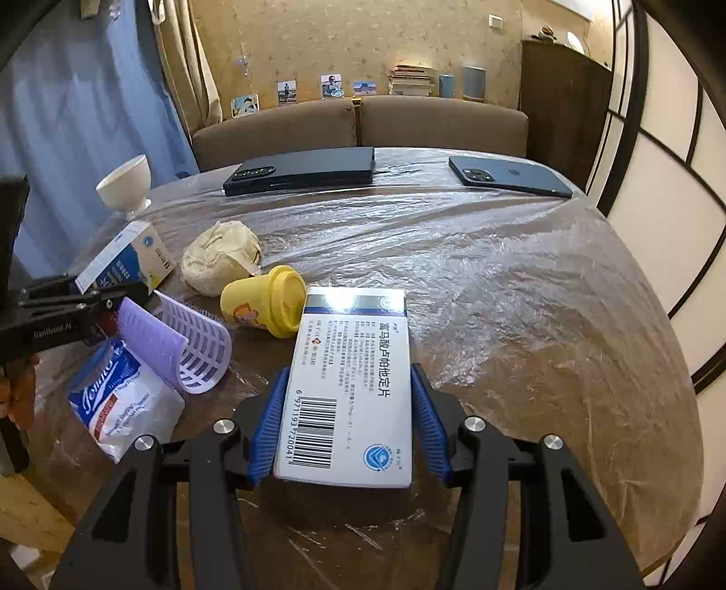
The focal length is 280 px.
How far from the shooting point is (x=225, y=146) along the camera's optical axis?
124.2cm

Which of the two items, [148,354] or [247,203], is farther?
[247,203]

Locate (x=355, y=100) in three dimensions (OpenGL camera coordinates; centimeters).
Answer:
(2.3, 108.3, -116.7)

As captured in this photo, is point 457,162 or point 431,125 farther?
point 431,125

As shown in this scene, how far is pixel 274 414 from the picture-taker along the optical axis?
0.295 ft

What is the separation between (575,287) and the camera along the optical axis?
0.147 m

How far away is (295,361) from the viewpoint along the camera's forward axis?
0.367 feet

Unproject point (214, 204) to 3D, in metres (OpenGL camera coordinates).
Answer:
(-0.144, 0.109, -0.256)

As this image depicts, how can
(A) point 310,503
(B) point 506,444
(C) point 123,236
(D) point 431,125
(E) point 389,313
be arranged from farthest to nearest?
(D) point 431,125 > (C) point 123,236 > (E) point 389,313 > (A) point 310,503 > (B) point 506,444

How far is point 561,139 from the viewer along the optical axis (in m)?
0.964

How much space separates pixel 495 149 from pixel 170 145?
173.4 cm

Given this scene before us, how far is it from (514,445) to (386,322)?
2.93 inches

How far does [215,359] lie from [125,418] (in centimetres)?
6.0

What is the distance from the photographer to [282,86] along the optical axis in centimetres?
120.5

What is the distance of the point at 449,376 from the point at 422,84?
1.638 meters

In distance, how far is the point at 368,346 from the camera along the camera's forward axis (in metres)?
0.115

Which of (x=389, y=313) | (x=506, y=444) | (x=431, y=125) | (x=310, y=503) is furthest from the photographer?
(x=431, y=125)

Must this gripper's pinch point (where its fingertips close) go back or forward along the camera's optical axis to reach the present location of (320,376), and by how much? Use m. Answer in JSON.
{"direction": "back", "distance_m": 0.022}

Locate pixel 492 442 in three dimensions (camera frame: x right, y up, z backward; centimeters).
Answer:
(4.1, -3.9, -6.5)

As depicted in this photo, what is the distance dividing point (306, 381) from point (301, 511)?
0.187 feet

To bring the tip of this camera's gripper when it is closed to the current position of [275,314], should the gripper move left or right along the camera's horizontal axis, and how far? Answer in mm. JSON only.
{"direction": "left", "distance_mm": 36}

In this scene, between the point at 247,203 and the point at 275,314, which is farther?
the point at 247,203

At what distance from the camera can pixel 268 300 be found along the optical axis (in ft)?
0.415

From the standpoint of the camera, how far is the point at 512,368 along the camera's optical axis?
12.1cm

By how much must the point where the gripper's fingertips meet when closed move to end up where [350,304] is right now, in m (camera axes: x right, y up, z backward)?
(-0.001, 0.038, -0.001)

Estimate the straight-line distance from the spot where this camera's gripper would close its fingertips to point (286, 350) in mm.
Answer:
39

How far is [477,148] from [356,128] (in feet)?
2.106
